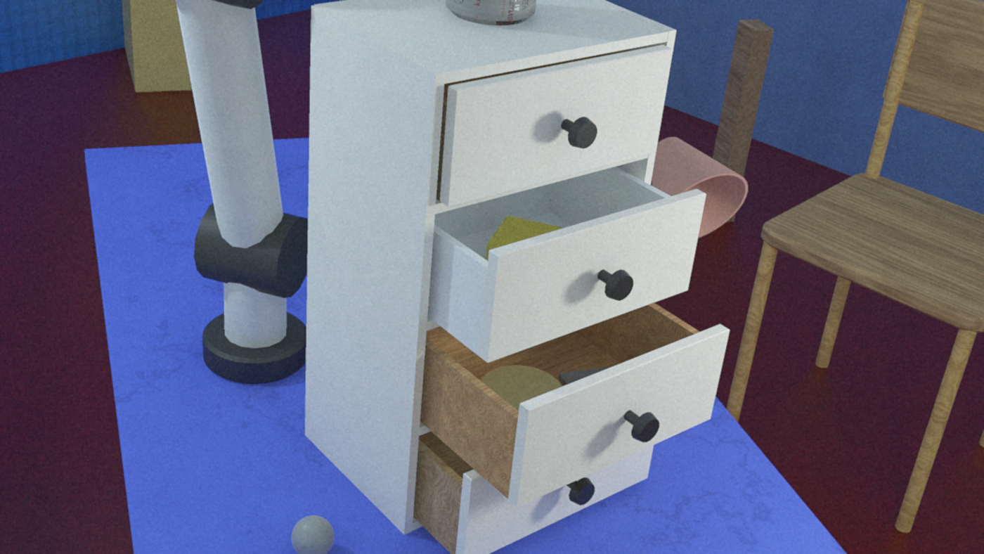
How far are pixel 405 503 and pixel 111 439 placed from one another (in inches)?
49.06

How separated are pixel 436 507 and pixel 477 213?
29.0 cm

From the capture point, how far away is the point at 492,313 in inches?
38.95

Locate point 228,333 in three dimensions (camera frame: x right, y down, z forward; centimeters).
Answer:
(-30.0, 6.4, 137.9)

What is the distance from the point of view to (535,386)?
1.129 metres

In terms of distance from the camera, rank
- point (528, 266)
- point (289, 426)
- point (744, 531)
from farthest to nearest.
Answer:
point (289, 426), point (744, 531), point (528, 266)

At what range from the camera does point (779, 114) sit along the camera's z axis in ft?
12.234

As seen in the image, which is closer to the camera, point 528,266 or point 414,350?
point 528,266

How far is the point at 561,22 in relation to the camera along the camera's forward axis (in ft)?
3.580

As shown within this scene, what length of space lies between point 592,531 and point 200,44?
1.986 feet

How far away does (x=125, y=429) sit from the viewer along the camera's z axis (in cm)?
127.9

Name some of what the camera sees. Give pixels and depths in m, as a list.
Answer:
- ball [313,536]: 1.114 m

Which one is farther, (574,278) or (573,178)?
(573,178)

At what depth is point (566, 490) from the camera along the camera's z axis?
3.881ft

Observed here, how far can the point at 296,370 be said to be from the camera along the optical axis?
1.394 m

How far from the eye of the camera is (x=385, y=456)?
3.828 feet

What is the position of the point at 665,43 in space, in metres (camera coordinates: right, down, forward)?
(0.159, -0.213, 1.102)

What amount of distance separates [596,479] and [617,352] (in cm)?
13.1
